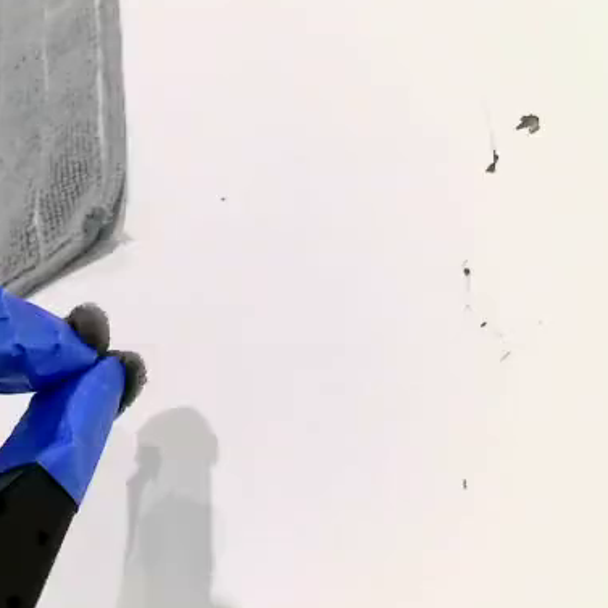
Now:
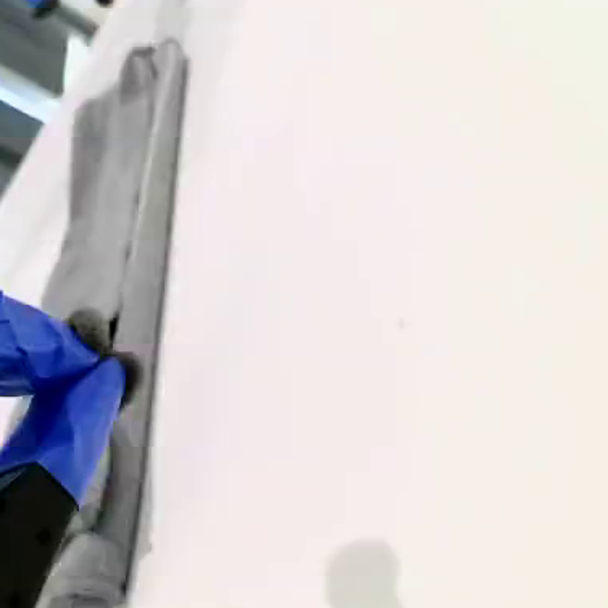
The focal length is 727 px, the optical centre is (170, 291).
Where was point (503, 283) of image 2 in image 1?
[344, 188]
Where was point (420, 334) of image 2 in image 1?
[252, 218]
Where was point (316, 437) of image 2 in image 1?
[129, 295]
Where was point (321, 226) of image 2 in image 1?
[184, 66]
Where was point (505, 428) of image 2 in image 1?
[305, 335]
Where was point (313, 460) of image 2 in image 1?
[121, 317]
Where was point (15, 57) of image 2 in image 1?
out of view
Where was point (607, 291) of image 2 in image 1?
[435, 226]
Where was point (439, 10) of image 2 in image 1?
out of view
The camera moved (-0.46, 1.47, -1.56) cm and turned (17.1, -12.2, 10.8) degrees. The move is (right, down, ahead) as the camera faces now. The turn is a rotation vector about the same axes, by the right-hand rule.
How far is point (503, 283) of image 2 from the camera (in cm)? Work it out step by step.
Same point in image 1: (344, 188)
Lens distortion: small
Without the rotation = (344, 188) rotated by (-17.1, 12.2, -10.8) degrees = (515, 358)
Disparity in y = 358 - 283 = 75 px
Pixels from centre = 358 - 291 = 67 px
Depth = (focal length * move down - pixels from centre * move ahead) / disparity = (727 * 1.47 - 67 * (-1.56)) / 75 = (1068.69 - (-104.52)) / 75 = 1173.21 / 75 = 15.6 cm
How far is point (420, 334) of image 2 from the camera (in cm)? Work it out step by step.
Same point in image 1: (252, 218)
Lens distortion: small
Without the rotation = (252, 218) rotated by (-17.1, 12.2, -10.8) degrees = (422, 408)
Disparity in y = 408 - 334 = 74 px
Pixels from centre = 408 - 291 = 117 px
Depth = (focal length * move down - pixels from centre * move ahead) / disparity = (727 * 1.47 - 117 * (-1.56)) / 74 = (1068.69 - (-182.52)) / 74 = 1251.21 / 74 = 16.9 cm
